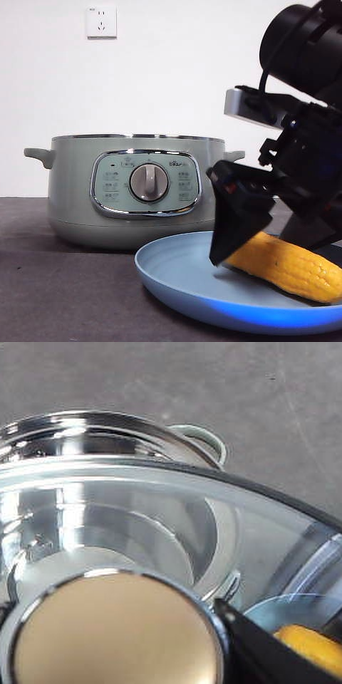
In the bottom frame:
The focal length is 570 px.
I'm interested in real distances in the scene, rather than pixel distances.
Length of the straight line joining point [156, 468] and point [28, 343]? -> My estimate is 29.0 inches.
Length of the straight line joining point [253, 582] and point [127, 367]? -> My estimate is 27.1 inches.
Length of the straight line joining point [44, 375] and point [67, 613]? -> My estimate is 29.0 inches.
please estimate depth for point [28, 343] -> Maybe 33.5 inches.
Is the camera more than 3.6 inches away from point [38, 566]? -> Yes
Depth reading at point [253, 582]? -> 7.4 inches from the camera.
